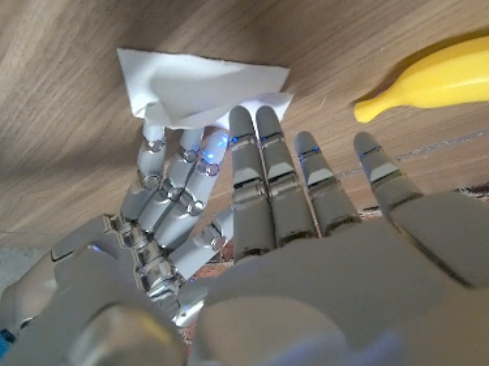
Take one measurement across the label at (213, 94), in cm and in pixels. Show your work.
Actual span ≈ 11.1 cm
Edge pixels: (126, 86), (289, 101)
Apparent span = sqrt((289 - 126)^2 + (101 - 86)^2) = 164 px
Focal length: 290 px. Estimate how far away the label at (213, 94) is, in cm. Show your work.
Distance = focal length * actual span / apparent span = 290 * 11.1 / 164 = 19.6 cm
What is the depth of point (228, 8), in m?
0.141
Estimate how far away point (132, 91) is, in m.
0.188
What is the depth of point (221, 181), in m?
0.378
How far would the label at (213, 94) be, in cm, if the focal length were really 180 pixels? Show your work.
Distance = focal length * actual span / apparent span = 180 * 11.1 / 164 = 12.2 cm
